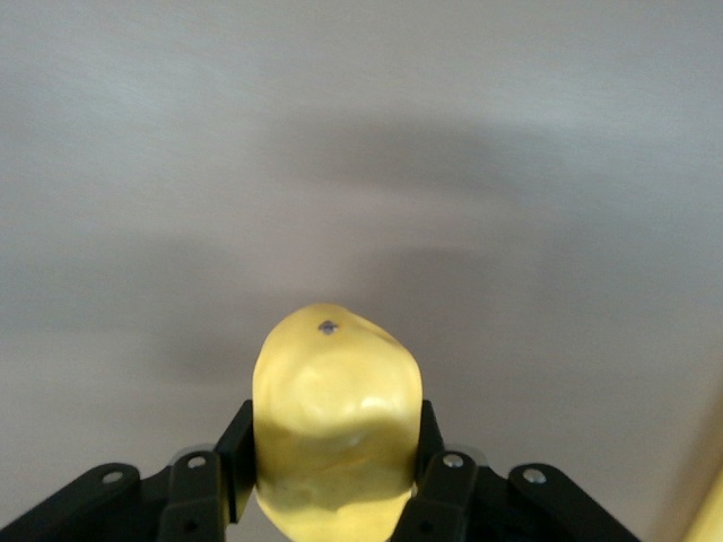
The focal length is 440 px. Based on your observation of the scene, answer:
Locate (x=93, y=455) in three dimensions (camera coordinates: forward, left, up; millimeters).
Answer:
(259, 162, -107)

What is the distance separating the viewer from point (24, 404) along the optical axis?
244 millimetres

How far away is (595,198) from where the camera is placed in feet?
0.790

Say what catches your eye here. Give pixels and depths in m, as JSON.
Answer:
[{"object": "potato", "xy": [332, 424], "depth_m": 0.118}]

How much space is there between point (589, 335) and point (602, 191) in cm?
8.9

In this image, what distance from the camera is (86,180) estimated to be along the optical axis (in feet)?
0.695

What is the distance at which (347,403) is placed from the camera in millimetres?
119

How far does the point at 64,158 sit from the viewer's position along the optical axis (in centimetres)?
20.8

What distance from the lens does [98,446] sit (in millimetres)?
258

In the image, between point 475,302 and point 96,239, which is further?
point 475,302

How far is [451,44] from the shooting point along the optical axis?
0.208 meters

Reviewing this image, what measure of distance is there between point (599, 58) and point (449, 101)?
7.9cm

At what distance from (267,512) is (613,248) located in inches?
8.97

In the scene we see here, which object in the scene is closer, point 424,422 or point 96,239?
point 424,422

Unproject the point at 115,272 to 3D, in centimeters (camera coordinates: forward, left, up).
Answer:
(22.7, 13.0, 0.2)

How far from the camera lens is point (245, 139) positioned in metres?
0.213

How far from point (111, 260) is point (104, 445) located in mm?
116

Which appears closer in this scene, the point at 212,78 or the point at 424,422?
the point at 424,422
